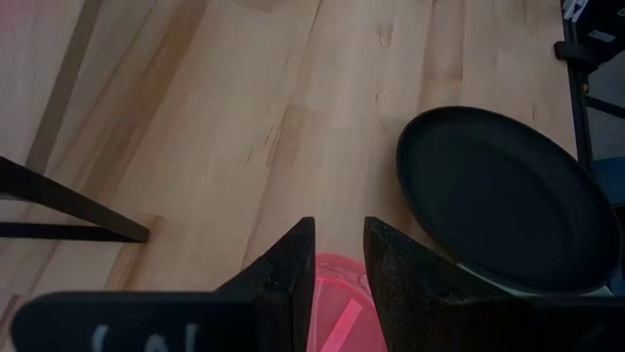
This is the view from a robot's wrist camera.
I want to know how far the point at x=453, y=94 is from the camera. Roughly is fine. 36 cm.
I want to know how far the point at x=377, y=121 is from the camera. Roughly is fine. 33 cm.
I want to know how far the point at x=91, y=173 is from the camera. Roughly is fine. 26 cm.
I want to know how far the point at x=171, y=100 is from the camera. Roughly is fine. 29 cm.
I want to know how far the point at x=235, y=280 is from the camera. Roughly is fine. 6 cm.
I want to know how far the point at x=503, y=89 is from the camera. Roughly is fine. 38 cm.
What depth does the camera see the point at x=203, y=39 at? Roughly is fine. 32 cm.
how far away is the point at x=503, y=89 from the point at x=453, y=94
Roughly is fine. 7 cm.
